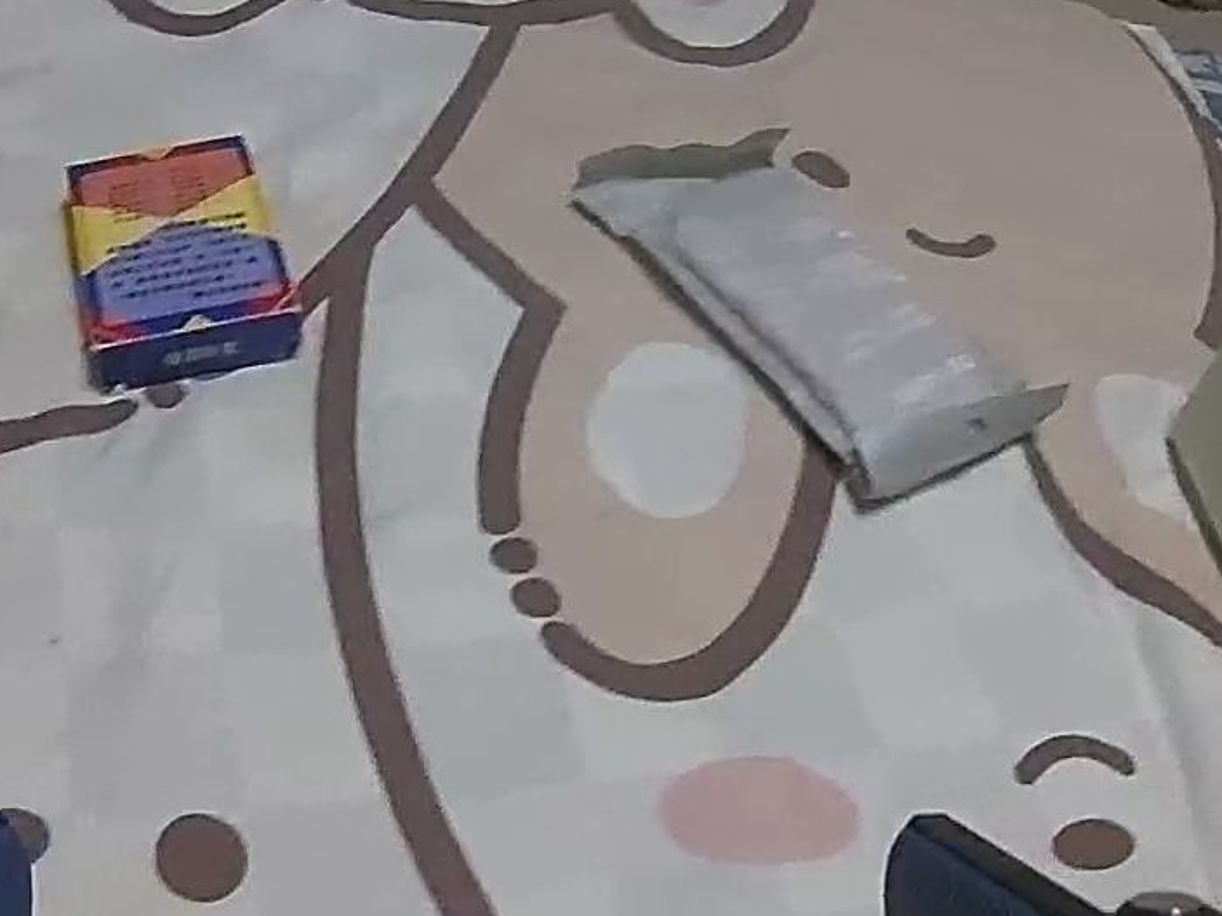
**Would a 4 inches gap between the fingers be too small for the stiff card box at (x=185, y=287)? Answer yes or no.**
No.

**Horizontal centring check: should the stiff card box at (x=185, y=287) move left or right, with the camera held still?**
Right.

